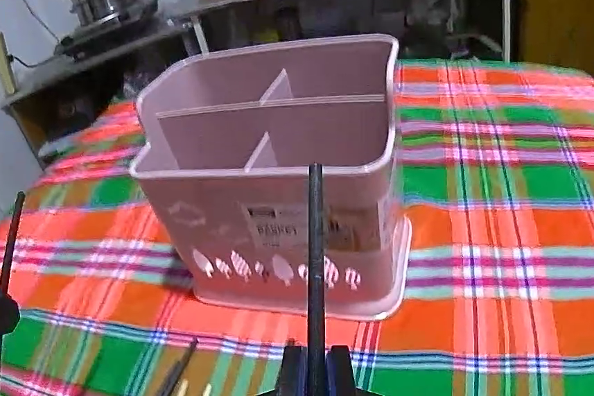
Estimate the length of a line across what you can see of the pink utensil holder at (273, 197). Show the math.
Actual size ≈ 17.1 cm
Opposite edges: (260, 46), (279, 310)
Apparent size = √((279 − 260)² + (310 − 46)²) = 265 px
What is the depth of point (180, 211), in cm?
23.6
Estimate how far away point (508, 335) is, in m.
0.226
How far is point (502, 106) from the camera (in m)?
0.397
